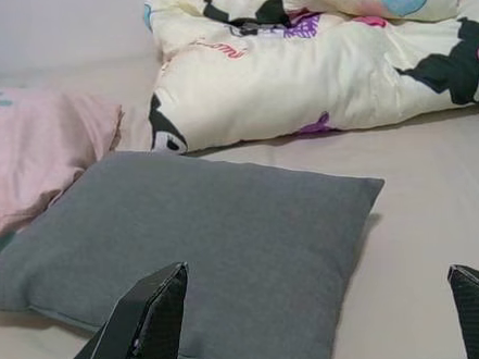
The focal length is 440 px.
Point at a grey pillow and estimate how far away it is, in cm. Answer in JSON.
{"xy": [209, 248], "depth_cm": 43.9}
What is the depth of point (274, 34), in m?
0.830
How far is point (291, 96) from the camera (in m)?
0.688
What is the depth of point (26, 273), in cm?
46.1
